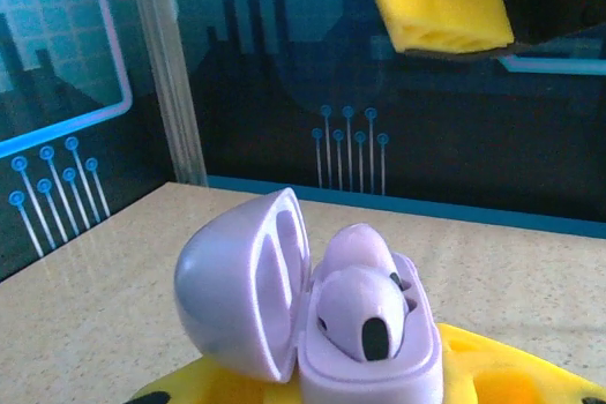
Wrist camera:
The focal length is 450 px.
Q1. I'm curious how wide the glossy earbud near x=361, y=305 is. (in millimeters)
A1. Roughly 12 mm

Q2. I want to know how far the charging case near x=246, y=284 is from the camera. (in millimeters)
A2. Roughly 55 mm

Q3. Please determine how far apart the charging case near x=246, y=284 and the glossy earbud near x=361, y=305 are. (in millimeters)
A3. Roughly 15 mm

